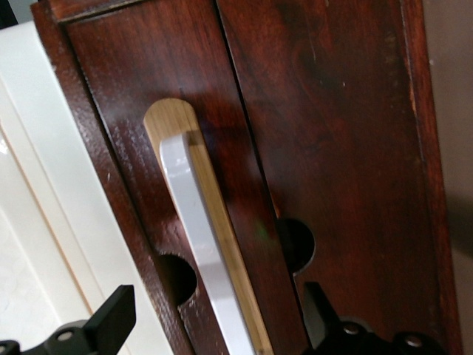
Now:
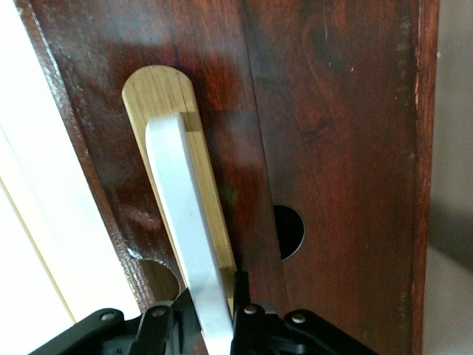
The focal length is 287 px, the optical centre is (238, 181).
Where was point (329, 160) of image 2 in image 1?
[331, 172]
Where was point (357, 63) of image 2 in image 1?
[348, 79]
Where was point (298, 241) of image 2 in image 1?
[310, 253]
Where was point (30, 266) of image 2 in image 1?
[66, 284]
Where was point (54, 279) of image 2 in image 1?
[86, 295]
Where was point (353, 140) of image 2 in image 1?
[354, 150]
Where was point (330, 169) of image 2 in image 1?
[334, 180]
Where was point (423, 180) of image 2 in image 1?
[434, 185]
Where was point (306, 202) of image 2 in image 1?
[313, 213]
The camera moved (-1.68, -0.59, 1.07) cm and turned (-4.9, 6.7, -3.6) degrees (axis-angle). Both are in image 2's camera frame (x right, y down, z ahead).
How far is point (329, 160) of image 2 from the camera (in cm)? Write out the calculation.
Same point in image 1: (331, 172)
Lens distortion: small
With the camera's turn undone = (331, 172) rotated by (4.9, -6.7, 3.6) degrees = (297, 153)
Parallax in x = 297 − 329 = -32 px
Pixels from centre = 297 − 238 = 59 px
Depth = (focal length × move right − pixels from centre × move ahead) ÷ parallax = (287 × (-1.68) − 59 × 1.07) ÷ (-32) = (-482.16 − 63.13) ÷ (-32) = -545.29 ÷ (-32) = 17.0 cm
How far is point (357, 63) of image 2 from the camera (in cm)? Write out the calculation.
Same point in image 1: (348, 79)
Lens distortion: small
With the camera's turn undone = (348, 79) rotated by (4.9, -6.7, 3.6) degrees = (321, 61)
Parallax in x = 321 − 357 = -36 px
Pixels from centre = 321 − 238 = 83 px
Depth = (focal length × move right − pixels from centre × move ahead) ÷ parallax = (287 × (-1.68) − 83 × 1.07) ÷ (-36) = (-482.16 − 88.81) ÷ (-36) = -570.97 ÷ (-36) = 15.9 cm
